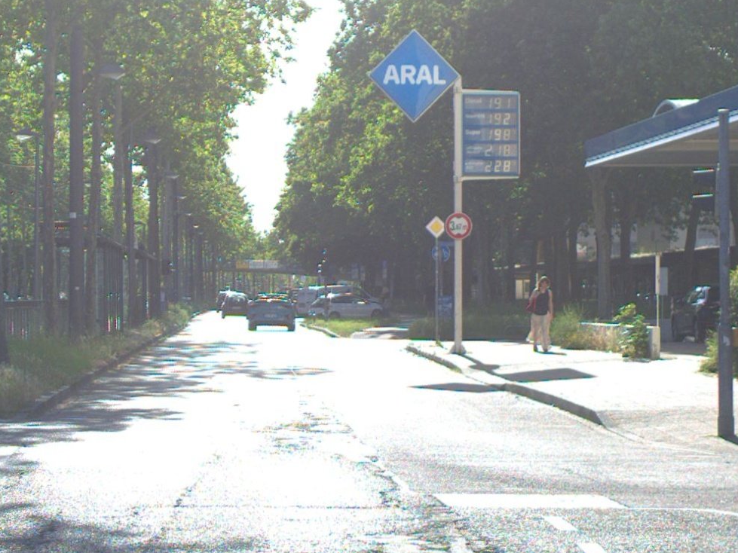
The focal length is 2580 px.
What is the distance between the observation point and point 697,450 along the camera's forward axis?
2539 centimetres

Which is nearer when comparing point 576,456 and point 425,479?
point 425,479

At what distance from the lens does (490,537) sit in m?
15.2

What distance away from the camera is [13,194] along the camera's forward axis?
35.7 m

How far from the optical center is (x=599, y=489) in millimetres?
19638

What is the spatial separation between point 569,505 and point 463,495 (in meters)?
1.03

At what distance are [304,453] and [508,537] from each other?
8.15 metres

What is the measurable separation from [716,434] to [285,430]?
15.2ft

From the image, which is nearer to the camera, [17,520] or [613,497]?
[17,520]

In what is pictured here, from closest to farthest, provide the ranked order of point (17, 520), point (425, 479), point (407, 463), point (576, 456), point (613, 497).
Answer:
point (17, 520)
point (613, 497)
point (425, 479)
point (407, 463)
point (576, 456)

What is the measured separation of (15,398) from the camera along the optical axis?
30804 mm

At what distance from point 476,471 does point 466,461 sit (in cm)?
144

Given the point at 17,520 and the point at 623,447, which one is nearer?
the point at 17,520

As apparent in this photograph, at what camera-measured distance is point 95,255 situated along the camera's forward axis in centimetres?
5424

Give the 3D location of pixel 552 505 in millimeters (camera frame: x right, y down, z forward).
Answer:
(1268, 1572, 17946)

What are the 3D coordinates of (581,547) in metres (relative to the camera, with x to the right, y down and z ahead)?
(1.20, 1.53, 14.73)

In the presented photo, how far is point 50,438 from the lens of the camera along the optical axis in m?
24.7

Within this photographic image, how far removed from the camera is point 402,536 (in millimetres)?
15308

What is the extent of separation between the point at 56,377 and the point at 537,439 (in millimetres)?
9777

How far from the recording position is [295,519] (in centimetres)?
1634

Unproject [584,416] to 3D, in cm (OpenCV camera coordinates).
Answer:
(255, 165, 3073)

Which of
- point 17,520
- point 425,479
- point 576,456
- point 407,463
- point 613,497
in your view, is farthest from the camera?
point 576,456

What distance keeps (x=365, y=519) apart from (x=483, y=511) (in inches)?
45.1
